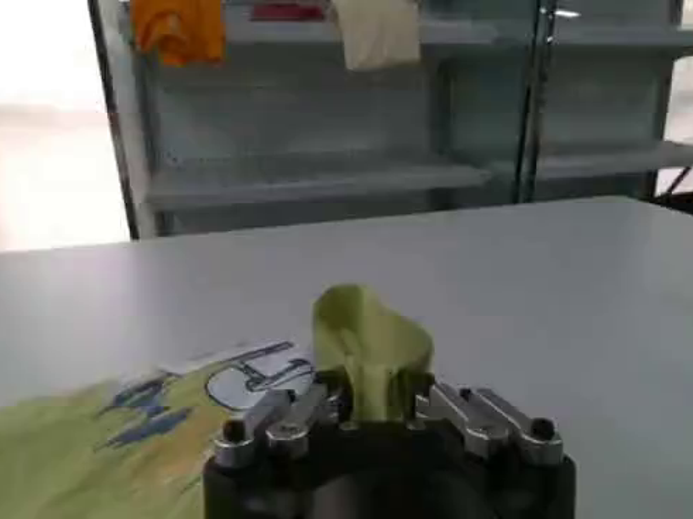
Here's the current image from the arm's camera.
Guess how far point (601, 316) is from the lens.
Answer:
Around 382 mm
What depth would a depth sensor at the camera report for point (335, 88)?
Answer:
Around 1461 mm
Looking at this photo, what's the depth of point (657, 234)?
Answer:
Around 583 mm
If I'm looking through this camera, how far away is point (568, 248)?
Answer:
Around 535 mm
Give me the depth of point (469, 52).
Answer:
Around 1367 mm
